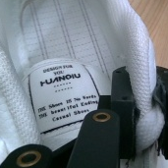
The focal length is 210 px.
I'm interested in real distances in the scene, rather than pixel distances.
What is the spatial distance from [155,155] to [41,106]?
0.178 ft

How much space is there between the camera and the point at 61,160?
2.70 inches

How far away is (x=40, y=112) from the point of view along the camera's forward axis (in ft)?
0.33

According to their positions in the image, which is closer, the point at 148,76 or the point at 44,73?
the point at 148,76

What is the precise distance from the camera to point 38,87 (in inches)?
4.09

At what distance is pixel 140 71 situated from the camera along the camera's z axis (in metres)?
0.09

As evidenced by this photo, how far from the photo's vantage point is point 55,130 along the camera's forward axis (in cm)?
9.6

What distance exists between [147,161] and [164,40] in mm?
156

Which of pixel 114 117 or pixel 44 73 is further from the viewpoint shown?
pixel 44 73

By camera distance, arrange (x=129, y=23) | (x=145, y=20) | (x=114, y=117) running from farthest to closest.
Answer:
1. (x=145, y=20)
2. (x=129, y=23)
3. (x=114, y=117)

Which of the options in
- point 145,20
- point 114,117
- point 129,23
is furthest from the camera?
point 145,20

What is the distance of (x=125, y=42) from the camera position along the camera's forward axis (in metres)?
0.10

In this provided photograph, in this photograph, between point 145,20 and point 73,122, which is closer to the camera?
point 73,122

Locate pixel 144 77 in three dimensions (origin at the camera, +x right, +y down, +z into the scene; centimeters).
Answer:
(2.5, -0.3, 8.5)

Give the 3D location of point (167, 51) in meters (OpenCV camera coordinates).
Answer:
(0.084, -0.033, 0.203)

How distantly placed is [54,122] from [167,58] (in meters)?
0.15

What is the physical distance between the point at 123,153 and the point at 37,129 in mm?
38

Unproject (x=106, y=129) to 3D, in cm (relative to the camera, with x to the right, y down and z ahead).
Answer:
(0.7, 1.4, 6.8)

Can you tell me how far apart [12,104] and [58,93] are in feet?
0.07

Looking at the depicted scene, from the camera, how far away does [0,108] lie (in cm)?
9.5

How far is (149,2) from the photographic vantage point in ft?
0.73

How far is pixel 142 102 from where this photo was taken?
0.269 feet
